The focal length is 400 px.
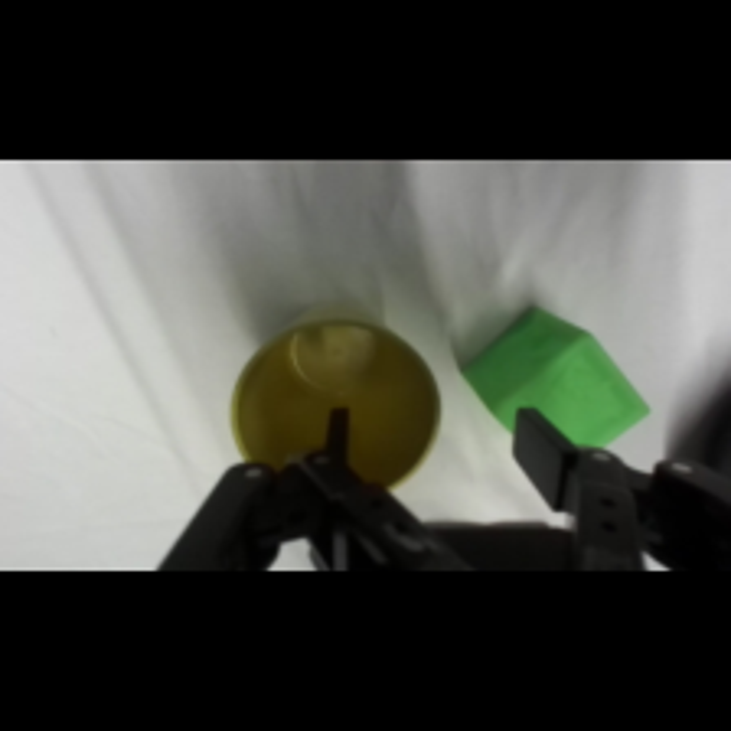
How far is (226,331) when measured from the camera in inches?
8.44

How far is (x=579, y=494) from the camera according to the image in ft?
0.313

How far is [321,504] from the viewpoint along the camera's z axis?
0.106 meters

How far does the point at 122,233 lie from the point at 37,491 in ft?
0.567

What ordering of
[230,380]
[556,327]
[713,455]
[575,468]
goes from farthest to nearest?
[713,455] → [230,380] → [556,327] → [575,468]

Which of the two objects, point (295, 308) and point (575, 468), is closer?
point (575, 468)

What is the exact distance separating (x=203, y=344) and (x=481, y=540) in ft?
0.587

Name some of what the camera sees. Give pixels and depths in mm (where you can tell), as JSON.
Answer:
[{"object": "green cube", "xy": [556, 380], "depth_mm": 179}, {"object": "yellow cup", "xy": [334, 399]}]

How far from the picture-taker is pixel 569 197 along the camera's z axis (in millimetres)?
199

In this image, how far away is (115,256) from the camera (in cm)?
19.9

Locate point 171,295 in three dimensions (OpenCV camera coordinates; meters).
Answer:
(-0.102, -0.037, 0.207)

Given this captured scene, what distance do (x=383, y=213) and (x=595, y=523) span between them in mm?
162

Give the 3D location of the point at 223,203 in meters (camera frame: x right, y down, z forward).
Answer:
(-0.069, -0.079, 0.192)

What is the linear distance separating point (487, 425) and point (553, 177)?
139 mm

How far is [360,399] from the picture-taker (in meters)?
0.216

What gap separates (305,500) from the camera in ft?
0.366

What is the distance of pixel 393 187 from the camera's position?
0.194m

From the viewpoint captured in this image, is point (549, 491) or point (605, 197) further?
point (605, 197)
